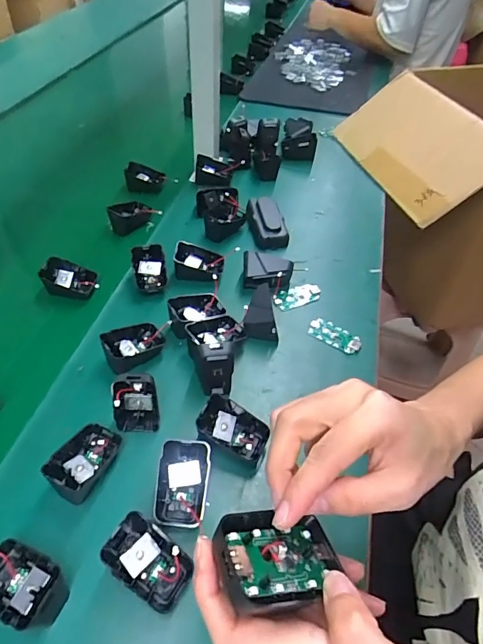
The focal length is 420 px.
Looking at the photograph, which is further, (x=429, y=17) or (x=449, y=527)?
(x=429, y=17)

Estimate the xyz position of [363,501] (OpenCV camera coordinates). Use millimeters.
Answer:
(62, 92, 220)

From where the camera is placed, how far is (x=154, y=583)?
0.335m

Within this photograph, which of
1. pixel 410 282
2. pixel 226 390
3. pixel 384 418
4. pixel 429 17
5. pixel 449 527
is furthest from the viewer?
pixel 429 17

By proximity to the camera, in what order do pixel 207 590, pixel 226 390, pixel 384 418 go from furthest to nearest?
pixel 226 390 > pixel 384 418 > pixel 207 590

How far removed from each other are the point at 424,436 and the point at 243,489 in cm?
21.3

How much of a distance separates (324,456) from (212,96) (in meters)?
0.673

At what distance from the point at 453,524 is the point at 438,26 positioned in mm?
1449

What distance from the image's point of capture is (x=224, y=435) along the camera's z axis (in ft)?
1.353

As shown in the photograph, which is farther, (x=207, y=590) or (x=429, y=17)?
(x=429, y=17)

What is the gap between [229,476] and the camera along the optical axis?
406 mm

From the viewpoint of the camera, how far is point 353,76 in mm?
1161

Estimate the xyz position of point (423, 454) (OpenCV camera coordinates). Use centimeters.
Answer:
(10.0, 7.3, 23.8)

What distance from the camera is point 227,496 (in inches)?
15.57

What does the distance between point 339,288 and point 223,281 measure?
0.531ft

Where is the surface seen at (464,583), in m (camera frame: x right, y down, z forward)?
(0.134, 0.158, 0.264)

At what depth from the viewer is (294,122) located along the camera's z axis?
0.858 metres

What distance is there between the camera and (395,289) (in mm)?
978

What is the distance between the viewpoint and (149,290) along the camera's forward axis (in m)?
0.551

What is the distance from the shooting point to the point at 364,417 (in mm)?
226

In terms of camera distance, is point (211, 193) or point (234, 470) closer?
point (234, 470)

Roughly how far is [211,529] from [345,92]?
3.714 feet

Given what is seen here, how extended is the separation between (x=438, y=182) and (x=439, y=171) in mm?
21
